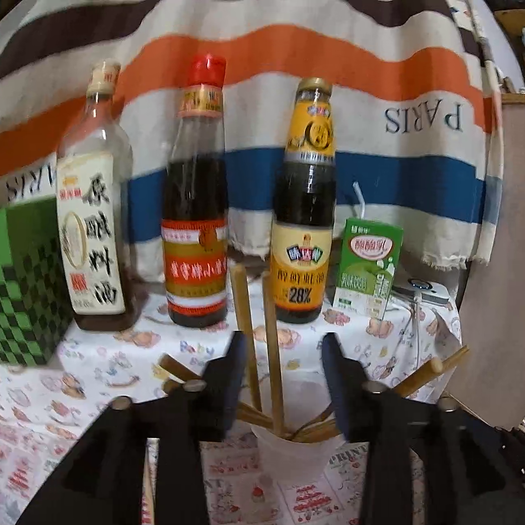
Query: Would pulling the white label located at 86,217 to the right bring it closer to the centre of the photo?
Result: Yes
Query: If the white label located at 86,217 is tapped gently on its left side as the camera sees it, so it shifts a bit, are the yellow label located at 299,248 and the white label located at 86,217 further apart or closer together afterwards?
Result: Closer together
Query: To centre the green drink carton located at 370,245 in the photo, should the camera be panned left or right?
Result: Right
